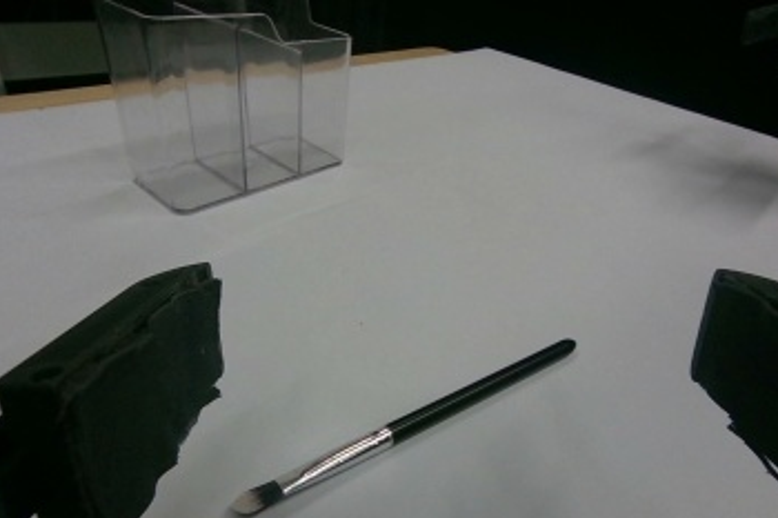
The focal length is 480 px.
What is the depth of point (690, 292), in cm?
28.1
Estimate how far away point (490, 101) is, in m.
0.53
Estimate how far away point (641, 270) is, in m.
0.29
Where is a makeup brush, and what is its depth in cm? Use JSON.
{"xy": [405, 427], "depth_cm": 17.2}
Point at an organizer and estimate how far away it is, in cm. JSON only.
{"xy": [230, 70], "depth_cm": 25.1}
